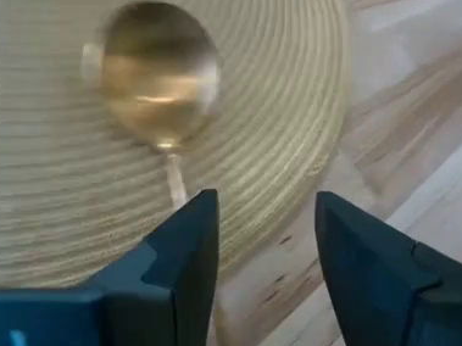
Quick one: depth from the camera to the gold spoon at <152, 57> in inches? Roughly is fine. 6 in
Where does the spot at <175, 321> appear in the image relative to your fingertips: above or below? below
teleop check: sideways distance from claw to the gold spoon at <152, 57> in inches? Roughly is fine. left: 2 in
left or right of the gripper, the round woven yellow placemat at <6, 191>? left
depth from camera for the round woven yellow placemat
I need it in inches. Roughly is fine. 5 in
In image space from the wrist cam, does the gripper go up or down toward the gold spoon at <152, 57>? up
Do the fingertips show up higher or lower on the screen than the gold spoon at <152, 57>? lower
